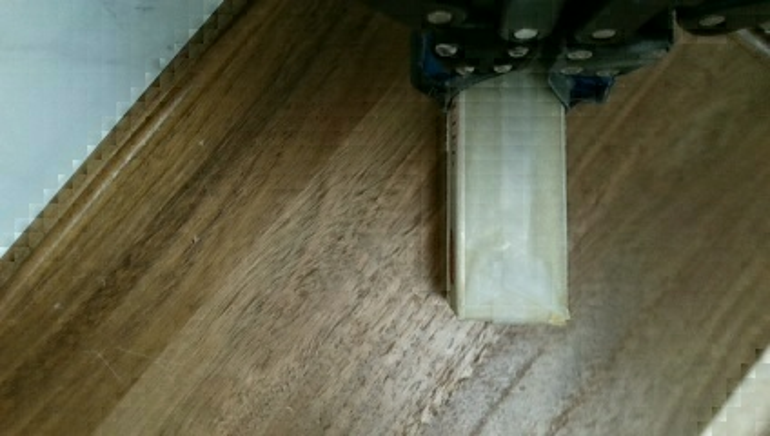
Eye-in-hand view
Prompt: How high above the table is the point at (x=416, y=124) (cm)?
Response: It's 0.0 cm up.

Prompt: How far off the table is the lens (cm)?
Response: The camera is at 20.0 cm.

